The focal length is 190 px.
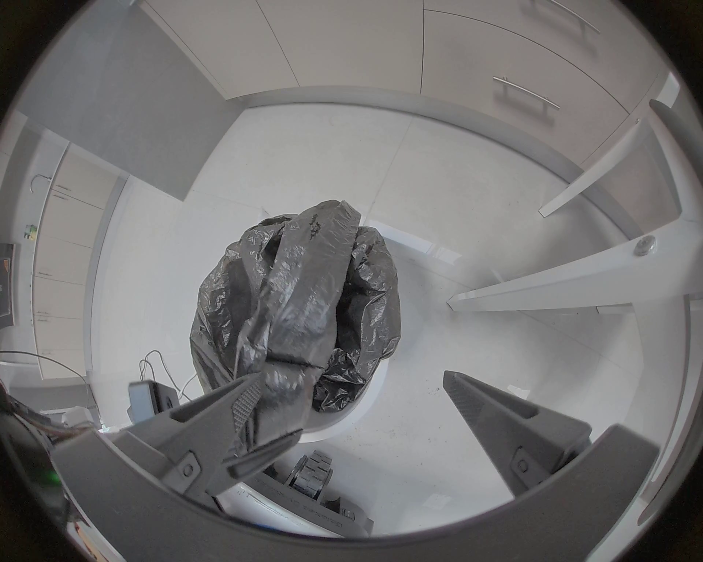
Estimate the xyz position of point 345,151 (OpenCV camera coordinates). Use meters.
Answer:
(-0.016, -0.366, 0.473)

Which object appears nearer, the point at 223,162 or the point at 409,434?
the point at 409,434

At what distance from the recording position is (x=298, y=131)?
0.524 metres

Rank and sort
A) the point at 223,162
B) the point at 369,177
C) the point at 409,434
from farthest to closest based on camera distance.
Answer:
the point at 223,162
the point at 369,177
the point at 409,434

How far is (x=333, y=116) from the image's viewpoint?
1.660 feet

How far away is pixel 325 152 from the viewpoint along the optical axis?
0.487 m

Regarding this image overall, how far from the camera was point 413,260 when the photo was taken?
402 millimetres

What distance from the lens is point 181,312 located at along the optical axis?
0.516 metres

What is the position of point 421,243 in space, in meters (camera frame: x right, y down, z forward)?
(0.156, -0.083, 0.402)

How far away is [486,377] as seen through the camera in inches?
13.27

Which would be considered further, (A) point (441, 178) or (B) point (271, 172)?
(B) point (271, 172)

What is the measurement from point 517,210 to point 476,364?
0.384m

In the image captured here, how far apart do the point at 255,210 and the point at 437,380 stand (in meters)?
0.648

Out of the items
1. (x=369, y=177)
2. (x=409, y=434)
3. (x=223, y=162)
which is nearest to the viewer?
(x=409, y=434)

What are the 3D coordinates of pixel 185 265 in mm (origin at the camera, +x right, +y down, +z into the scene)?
(-590, -54, 538)

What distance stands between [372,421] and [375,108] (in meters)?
0.884

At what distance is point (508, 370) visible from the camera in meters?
0.327

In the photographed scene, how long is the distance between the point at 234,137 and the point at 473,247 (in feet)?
3.139

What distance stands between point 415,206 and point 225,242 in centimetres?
54.5

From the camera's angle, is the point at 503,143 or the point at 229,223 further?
the point at 229,223

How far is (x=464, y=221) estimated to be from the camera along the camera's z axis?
0.389 m

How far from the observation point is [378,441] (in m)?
0.363

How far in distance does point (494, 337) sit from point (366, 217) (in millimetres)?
400
